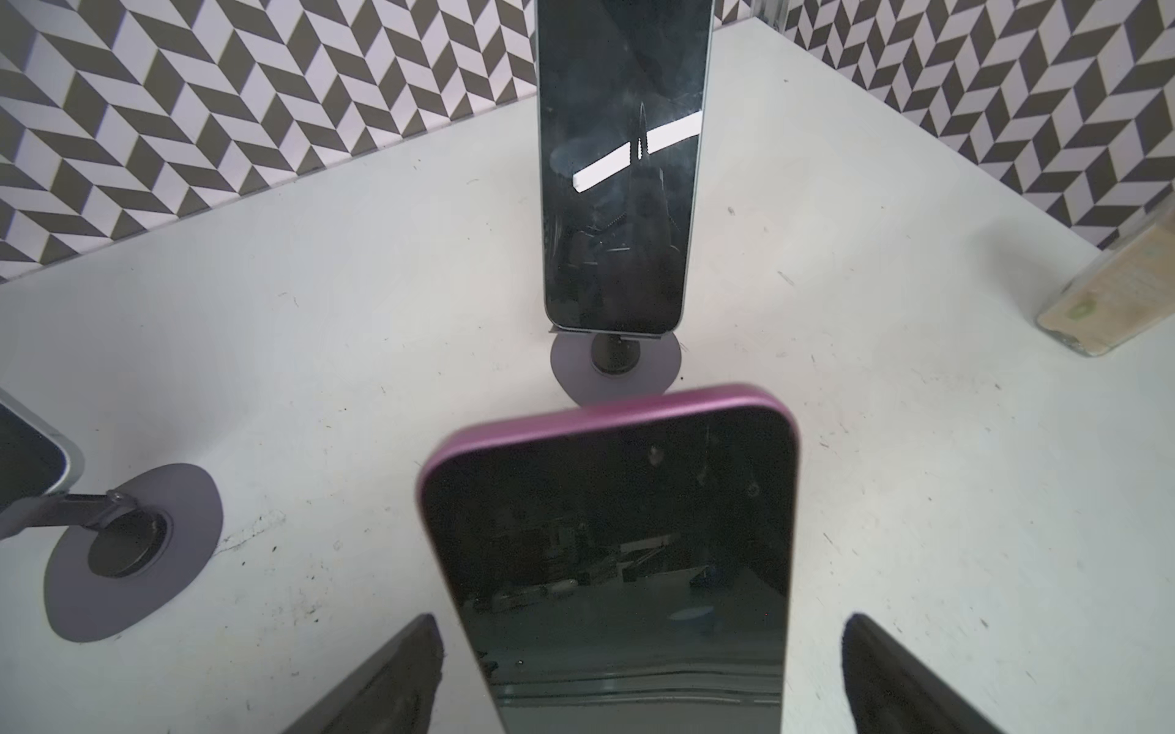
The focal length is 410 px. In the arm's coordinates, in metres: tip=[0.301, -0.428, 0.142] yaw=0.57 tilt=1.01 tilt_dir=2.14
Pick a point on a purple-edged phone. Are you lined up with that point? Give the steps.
Purple-edged phone: at (609, 547)
Where the gripper would land, going straight down: (631, 642)
Offset right in the picture ≈ -0.004 m
Offset up in the picture ≈ 0.014 m
Picture right, in the arm's axes = (cos(yaw), sin(yaw)) = (cos(0.57), sin(0.57)) = (0.842, 0.540)
Picture up, in the arm's axes = (-sin(yaw), cos(yaw)) = (-0.540, 0.842)
Move = offset right × picture right + offset up × picture up = -0.004 × (0.842, 0.540) + 0.014 × (-0.540, 0.842) = (-0.011, 0.010) m
Target = tip + move = (0.301, -0.428) + (-0.011, 0.010) = (0.290, -0.418) m
Length of the move = √((-0.011)² + 0.010²) = 0.015 m
Lined up (within 0.02 m)? 0.015 < 0.02, so yes
